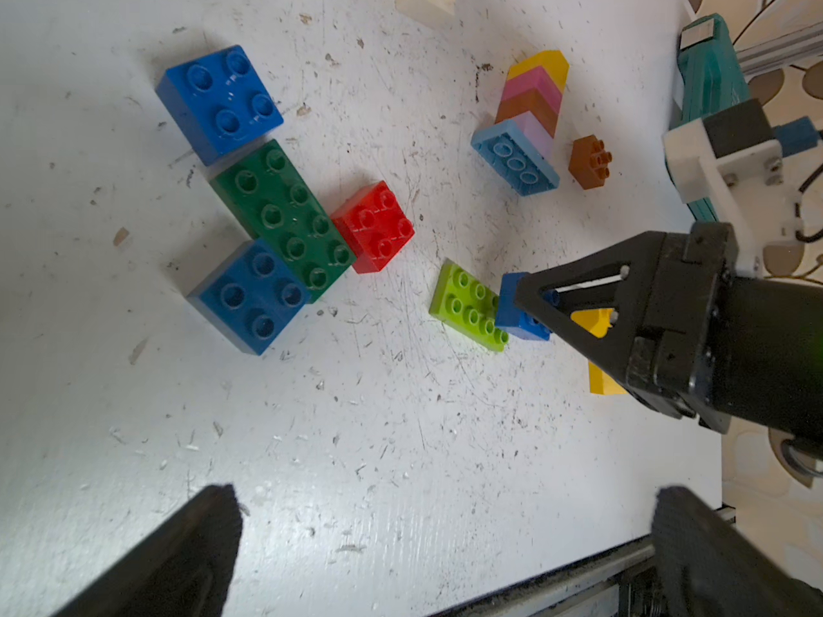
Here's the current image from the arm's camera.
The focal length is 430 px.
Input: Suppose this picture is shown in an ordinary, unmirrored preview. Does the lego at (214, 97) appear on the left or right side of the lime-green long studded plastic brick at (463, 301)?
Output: Left.
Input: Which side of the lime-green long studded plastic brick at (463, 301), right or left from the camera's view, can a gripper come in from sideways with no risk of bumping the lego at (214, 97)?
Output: Right.
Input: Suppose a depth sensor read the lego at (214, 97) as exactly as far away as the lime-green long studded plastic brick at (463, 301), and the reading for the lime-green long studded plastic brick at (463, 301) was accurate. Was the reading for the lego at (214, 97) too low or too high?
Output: Too high.
